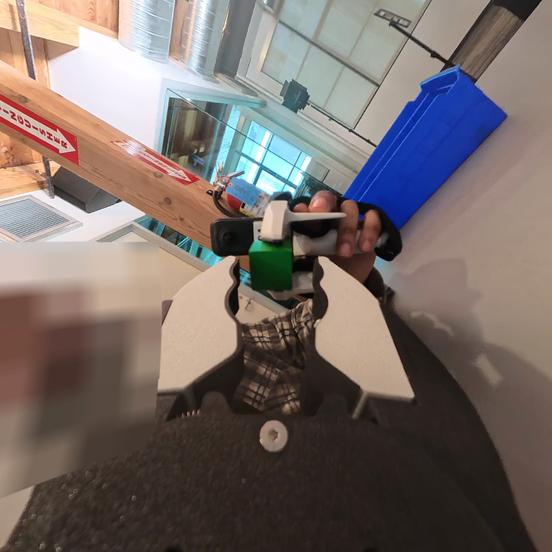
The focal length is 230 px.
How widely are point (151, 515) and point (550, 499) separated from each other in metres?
0.207

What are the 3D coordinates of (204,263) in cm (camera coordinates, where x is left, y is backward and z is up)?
(80.9, -261.2, 14.1)

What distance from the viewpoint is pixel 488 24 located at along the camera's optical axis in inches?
115.53

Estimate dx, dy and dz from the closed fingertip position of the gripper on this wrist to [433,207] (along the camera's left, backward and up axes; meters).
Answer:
(-0.263, -0.244, 0.105)

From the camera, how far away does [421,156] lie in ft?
1.227

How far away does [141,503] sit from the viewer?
0.040m

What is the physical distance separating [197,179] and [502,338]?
0.970 m

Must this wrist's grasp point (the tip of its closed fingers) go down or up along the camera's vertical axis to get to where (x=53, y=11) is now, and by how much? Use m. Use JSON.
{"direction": "up", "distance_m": 1.997}

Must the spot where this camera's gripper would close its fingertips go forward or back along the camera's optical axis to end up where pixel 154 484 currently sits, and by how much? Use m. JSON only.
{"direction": "back", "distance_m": 0.101}

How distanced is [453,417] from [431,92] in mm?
636

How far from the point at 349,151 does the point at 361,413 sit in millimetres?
5090

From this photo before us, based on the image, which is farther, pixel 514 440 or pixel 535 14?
pixel 535 14

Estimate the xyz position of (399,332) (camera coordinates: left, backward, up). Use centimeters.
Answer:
(-4.2, -8.0, -1.9)

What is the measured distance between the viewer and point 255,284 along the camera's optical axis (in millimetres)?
140

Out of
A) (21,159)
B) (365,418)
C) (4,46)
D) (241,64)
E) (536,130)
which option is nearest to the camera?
(365,418)

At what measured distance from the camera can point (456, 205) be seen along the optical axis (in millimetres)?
333

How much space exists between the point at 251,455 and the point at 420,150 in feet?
1.520

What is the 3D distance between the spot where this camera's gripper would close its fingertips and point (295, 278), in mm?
53

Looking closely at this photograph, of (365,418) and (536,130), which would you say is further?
(536,130)

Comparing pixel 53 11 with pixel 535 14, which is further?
pixel 53 11

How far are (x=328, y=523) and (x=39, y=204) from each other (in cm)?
305.3

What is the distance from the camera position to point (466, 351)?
21.0 cm

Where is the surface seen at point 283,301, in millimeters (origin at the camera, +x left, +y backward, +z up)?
(-78, -2574, -286)

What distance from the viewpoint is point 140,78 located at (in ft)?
6.269

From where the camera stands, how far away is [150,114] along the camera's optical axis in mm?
2018

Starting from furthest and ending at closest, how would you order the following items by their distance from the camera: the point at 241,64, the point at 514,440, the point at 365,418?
the point at 241,64
the point at 514,440
the point at 365,418

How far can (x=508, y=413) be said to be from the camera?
0.160 m
